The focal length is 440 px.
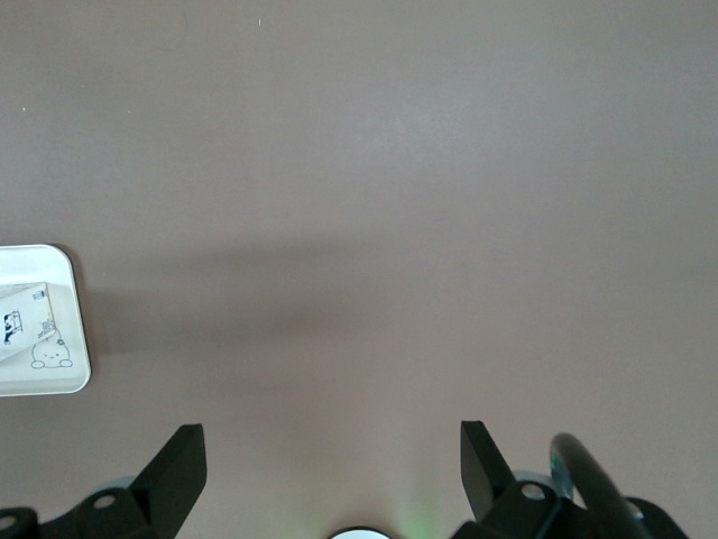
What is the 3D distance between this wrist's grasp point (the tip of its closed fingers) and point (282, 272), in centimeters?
45.5

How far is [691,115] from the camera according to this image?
0.56 m

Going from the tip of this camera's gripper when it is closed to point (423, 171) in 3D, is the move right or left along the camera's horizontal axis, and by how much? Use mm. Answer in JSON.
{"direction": "right", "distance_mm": 93}

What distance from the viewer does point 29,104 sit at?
556 mm

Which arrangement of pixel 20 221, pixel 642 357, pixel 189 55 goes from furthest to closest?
pixel 642 357 > pixel 20 221 > pixel 189 55

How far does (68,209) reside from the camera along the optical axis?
1.916 ft

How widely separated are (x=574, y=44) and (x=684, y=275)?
0.35 metres

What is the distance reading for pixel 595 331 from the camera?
2.052 feet

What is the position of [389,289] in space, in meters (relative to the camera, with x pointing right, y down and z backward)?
(0.039, 0.025, -0.610)

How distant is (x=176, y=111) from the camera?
1.834 ft

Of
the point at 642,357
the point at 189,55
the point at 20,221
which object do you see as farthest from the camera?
the point at 642,357

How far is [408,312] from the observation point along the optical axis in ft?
2.03

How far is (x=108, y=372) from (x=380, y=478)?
44.1 cm

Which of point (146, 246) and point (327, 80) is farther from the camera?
point (146, 246)

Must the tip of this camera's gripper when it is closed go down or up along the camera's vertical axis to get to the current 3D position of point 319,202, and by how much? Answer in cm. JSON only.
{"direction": "up", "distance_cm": 15.2}

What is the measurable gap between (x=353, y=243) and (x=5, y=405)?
576mm

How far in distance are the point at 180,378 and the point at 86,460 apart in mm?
208

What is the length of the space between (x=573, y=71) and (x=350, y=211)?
1.111 feet

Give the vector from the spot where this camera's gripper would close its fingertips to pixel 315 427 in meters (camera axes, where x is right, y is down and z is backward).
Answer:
(-0.059, 0.176, -0.490)

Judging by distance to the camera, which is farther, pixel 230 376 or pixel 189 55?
pixel 230 376

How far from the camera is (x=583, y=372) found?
638 millimetres

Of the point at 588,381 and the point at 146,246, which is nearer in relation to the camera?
the point at 146,246

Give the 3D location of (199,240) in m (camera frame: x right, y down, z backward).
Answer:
(-0.223, -0.042, -0.594)

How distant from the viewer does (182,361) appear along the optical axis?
63.1 cm

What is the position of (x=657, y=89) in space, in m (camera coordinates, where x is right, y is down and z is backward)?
(0.383, -0.236, -0.556)

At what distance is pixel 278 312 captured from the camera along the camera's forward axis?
0.62 meters

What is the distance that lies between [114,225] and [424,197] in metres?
0.42
